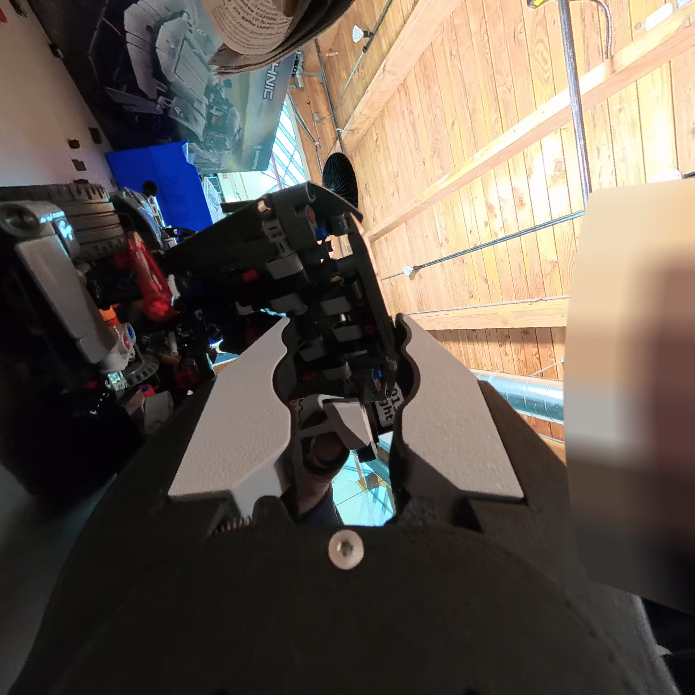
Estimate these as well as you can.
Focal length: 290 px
camera depth of the point at (420, 159) = 120.5 in
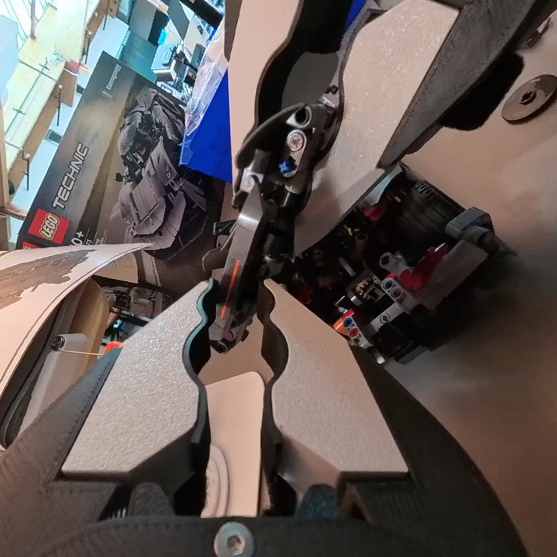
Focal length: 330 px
camera depth of the point at (494, 137) = 8.6 in
